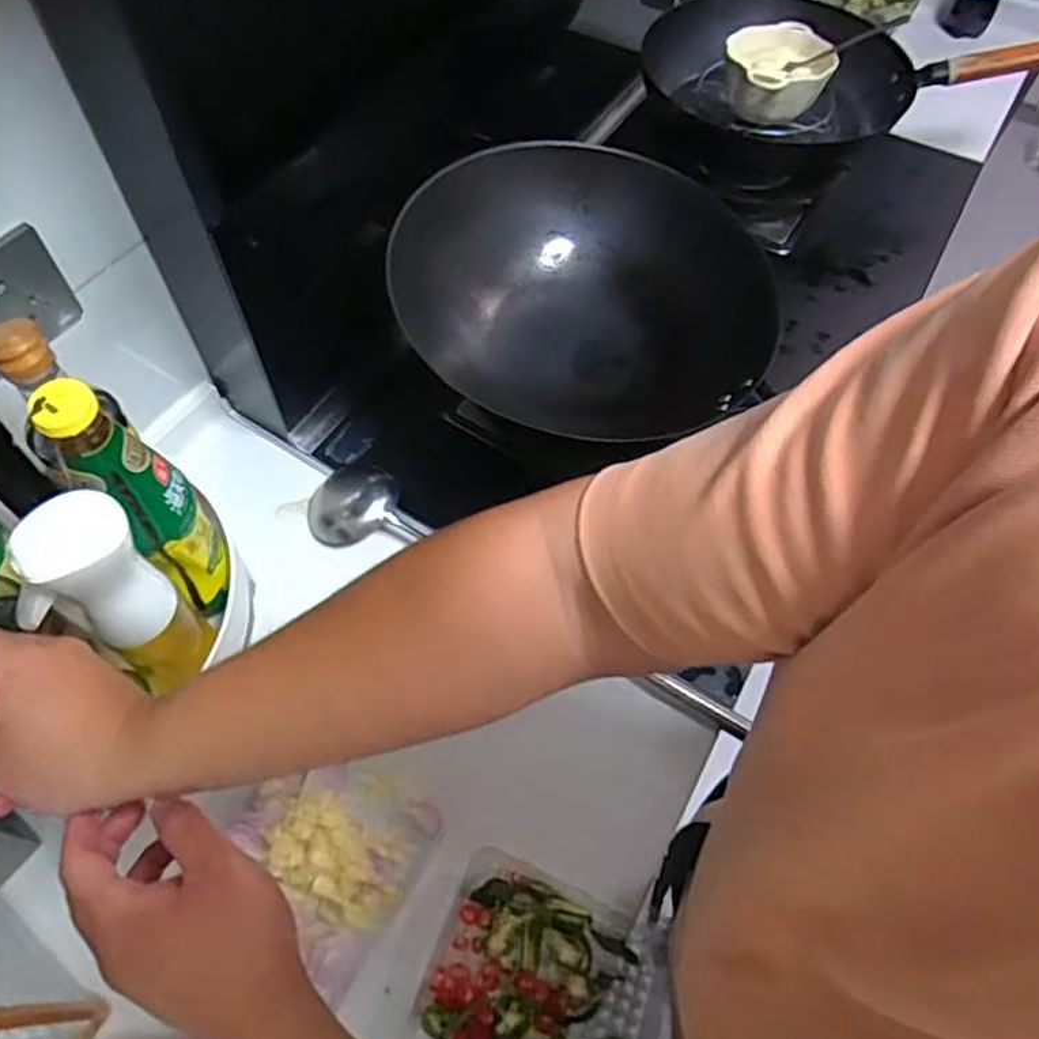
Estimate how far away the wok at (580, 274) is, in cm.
78.4
